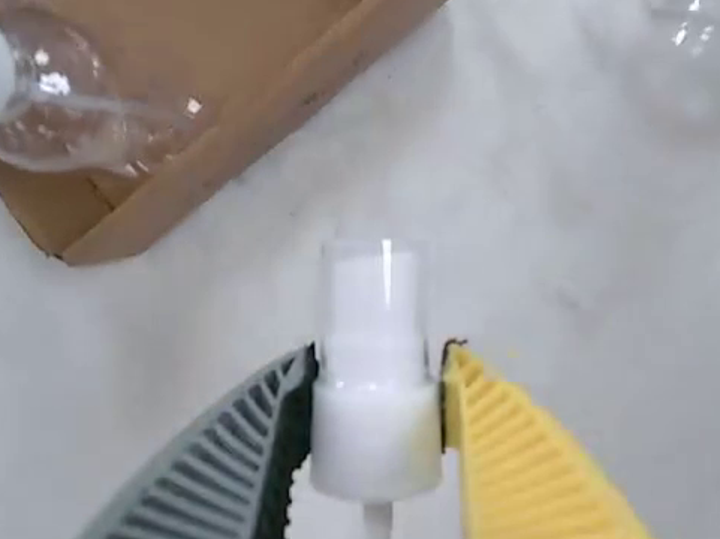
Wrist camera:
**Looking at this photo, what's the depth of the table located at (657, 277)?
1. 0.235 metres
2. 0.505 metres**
1.

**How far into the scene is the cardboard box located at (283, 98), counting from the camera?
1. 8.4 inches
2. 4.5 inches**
1.

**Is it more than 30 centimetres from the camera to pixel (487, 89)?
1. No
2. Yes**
1.

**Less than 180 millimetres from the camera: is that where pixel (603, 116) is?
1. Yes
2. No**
2.

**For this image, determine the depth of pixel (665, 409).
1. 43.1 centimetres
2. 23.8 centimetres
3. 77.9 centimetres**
2.

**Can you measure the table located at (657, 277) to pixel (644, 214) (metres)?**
0.023 metres

